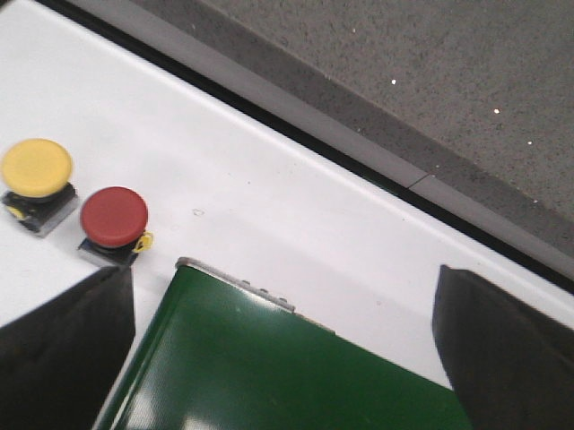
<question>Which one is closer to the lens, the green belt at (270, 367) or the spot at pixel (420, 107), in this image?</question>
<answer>The closer one is the green belt at (270, 367).</answer>
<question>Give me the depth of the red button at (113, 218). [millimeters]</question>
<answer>The depth is 263 millimeters.</answer>
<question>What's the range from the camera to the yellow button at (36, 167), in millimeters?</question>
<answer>It's roughly 259 millimeters from the lens.</answer>
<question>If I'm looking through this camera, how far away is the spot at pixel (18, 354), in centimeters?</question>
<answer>Depth: 6.2 centimeters.</answer>
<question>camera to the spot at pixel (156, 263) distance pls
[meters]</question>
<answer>About 0.329 meters.</answer>
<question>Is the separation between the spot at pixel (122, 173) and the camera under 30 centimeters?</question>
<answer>No</answer>
